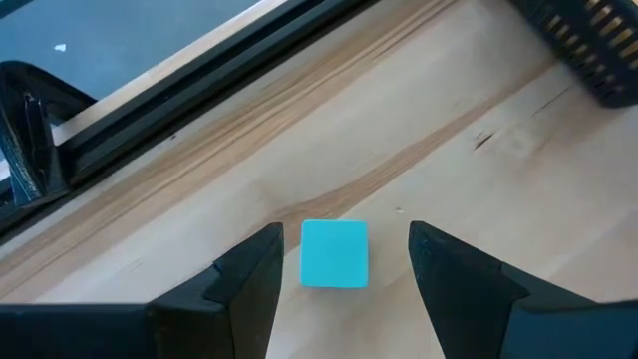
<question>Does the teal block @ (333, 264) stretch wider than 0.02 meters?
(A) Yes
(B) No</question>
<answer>A</answer>
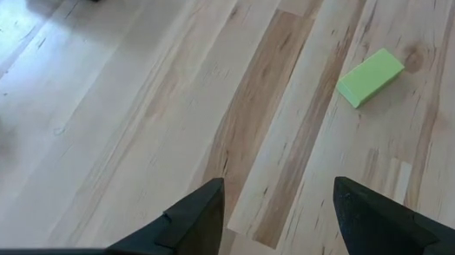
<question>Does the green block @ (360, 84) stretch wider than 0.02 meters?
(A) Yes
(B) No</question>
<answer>A</answer>
